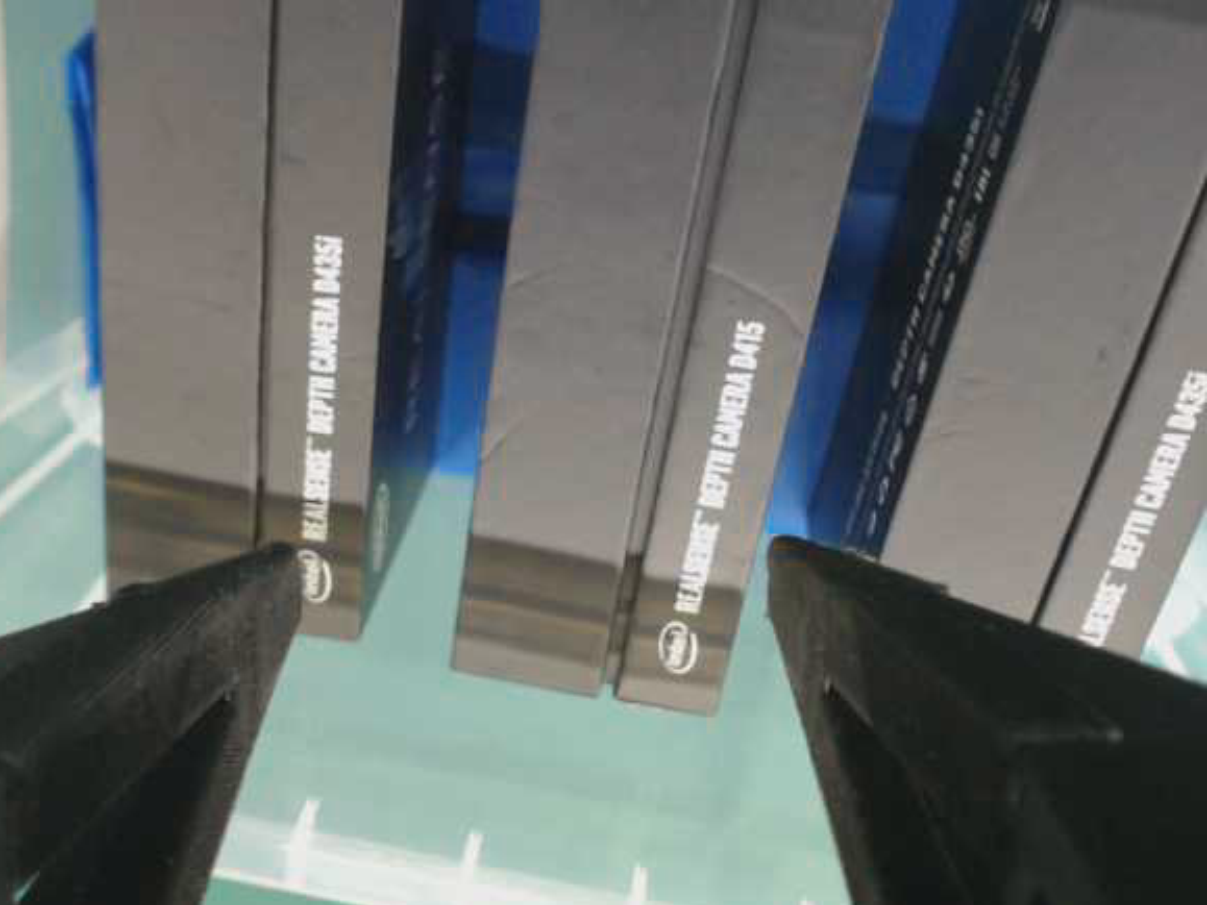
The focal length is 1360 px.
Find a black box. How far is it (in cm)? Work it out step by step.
Position in the image: (816, 46)
Opposite edges: (691, 335), (801, 359)
Apparent size = sqrt((801 - 691)^2 + (359 - 335)^2) = 113 px
True size ≈ 1.9 cm
Depth = focal length * true size / apparent size = 1360 * 1.9 / 113 = 22.9 cm
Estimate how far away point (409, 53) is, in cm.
23.2
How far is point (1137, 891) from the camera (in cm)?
7.8
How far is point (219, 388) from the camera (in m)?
0.250
